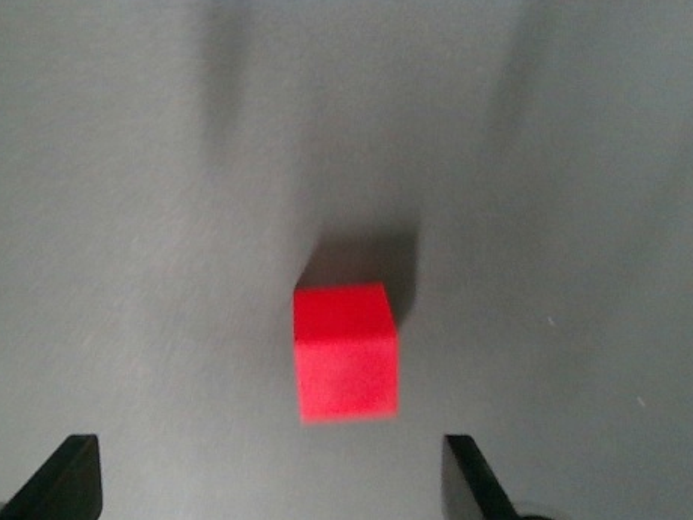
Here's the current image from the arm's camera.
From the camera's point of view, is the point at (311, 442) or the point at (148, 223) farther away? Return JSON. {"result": "point at (311, 442)"}
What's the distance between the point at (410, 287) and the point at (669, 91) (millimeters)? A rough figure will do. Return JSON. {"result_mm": 113}
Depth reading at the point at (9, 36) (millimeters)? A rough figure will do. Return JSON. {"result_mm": 177}
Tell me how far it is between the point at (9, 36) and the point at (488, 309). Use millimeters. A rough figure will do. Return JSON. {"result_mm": 201}
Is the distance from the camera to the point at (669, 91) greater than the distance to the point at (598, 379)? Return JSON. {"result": false}
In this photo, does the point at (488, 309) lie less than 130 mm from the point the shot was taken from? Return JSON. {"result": false}
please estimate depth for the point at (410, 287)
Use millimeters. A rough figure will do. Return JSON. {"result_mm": 235}
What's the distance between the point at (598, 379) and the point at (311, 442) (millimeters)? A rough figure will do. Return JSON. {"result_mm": 131}
